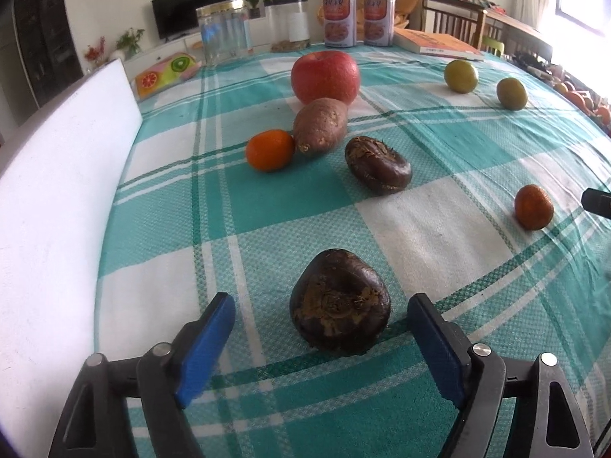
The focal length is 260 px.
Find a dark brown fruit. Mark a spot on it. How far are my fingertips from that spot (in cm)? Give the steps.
Where the fingertips would meet: at (319, 294), depth ≈ 13.1 cm
Dark brown fruit: at (340, 300), depth ≈ 9.2 cm
Ahead = object depth − fingertip depth = 9.2 − 13.1 = -3.9 cm
Right of the fingertips ≈ 0.8 cm
Down from the fingertips ≈ -0.8 cm
Straight-line distance = √(ahead² + right² + down²) = √((-3.9)² + 0.8² + (-0.8)²) = 4.1 cm
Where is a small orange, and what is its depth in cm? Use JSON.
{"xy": [534, 206], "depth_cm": 12.8}
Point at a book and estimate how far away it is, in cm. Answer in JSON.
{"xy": [437, 44], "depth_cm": 41.3}
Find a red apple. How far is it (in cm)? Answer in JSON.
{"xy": [325, 77], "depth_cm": 20.1}
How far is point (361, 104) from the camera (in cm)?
24.5
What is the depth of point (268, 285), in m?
0.13
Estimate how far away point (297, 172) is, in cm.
17.9
